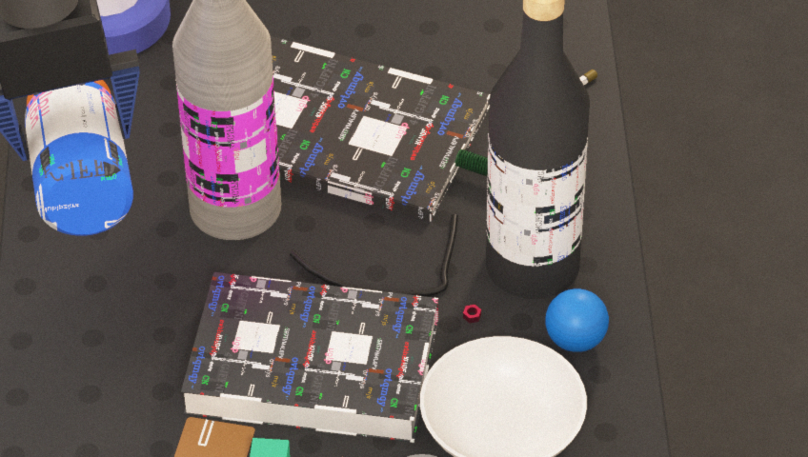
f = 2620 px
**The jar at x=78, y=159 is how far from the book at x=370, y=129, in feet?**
Approximately 1.2 feet

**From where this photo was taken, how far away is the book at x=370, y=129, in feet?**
Approximately 7.2 feet

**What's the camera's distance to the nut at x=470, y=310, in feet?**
Approximately 6.8 feet

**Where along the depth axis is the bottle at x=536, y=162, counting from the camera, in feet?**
Approximately 6.5 feet

